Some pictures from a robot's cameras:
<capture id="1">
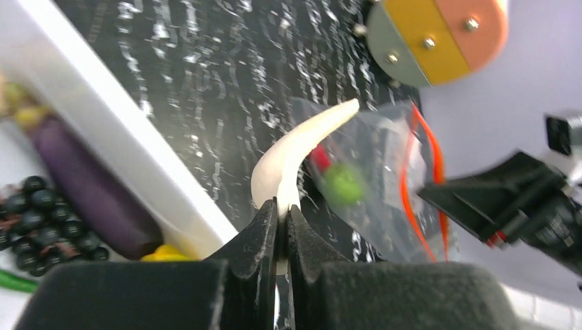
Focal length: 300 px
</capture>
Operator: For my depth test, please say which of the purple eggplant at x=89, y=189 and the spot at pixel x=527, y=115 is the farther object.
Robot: The spot at pixel x=527, y=115
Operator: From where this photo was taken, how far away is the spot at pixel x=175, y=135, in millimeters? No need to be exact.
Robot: 379 millimetres
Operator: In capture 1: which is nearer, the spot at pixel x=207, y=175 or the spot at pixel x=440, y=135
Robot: The spot at pixel x=207, y=175
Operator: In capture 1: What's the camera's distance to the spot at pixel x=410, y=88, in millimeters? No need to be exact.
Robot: 779 millimetres
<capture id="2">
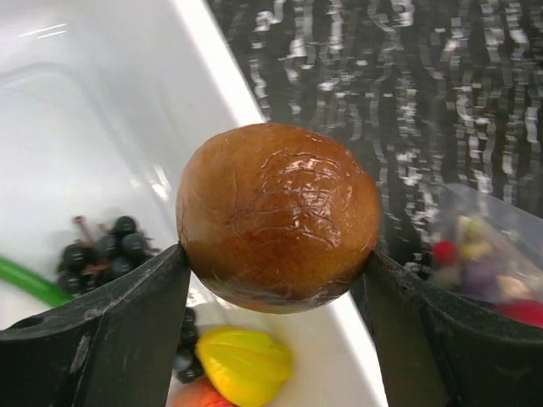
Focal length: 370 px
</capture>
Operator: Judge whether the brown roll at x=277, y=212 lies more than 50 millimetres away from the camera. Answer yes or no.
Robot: Yes
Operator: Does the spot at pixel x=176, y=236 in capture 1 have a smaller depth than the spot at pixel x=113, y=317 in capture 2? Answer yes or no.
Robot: No
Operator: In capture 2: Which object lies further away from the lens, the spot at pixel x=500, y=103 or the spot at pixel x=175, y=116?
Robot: The spot at pixel x=500, y=103
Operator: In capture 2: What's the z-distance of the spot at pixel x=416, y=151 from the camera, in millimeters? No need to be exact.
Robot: 437 millimetres
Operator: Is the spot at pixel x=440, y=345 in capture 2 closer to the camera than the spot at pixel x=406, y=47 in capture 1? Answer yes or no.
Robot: Yes
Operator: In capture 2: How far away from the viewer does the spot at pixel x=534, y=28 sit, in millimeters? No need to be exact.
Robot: 528 millimetres
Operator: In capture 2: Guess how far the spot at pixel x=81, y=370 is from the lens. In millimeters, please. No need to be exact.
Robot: 70 millimetres
